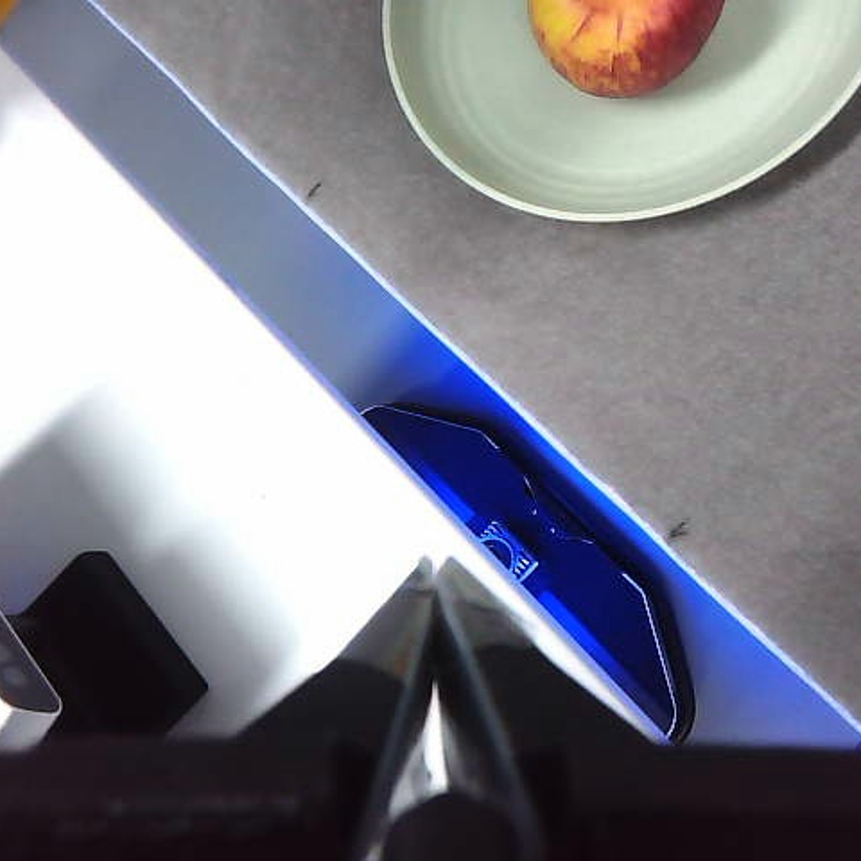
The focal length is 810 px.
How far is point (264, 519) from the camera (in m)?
0.356
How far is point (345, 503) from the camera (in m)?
0.346
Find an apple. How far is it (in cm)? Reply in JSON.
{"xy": [625, 38], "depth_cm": 29.0}
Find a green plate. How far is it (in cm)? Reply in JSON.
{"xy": [531, 137], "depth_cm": 34.3}
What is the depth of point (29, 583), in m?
0.387
